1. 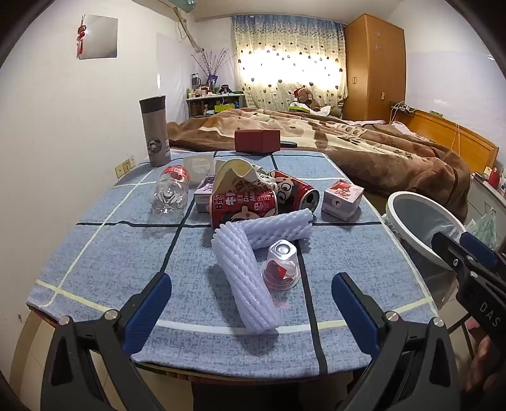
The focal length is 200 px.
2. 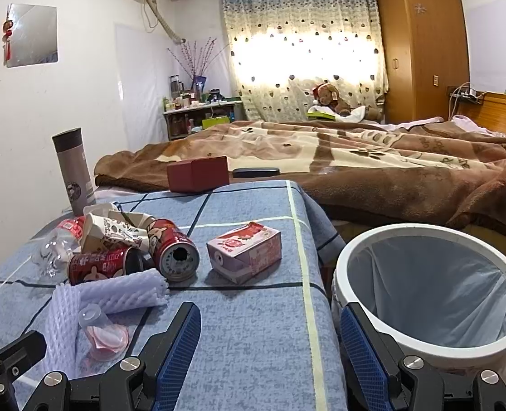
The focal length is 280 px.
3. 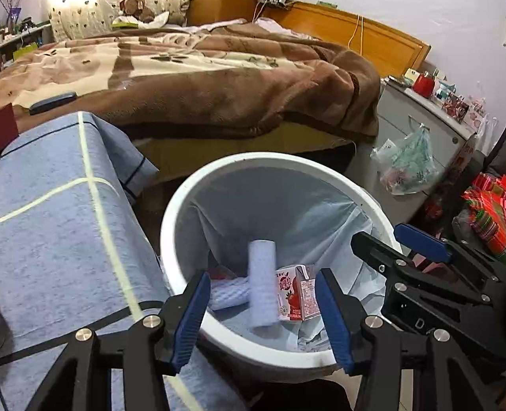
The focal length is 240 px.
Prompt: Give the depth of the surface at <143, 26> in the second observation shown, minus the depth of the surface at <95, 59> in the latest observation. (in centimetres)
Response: 132.5 cm

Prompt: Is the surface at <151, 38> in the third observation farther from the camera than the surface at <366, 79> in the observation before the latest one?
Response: no

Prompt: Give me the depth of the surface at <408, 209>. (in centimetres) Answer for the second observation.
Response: 64.8 cm

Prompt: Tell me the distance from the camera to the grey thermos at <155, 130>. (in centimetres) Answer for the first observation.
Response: 43.6 cm

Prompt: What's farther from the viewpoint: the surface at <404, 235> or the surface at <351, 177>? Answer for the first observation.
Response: the surface at <351, 177>

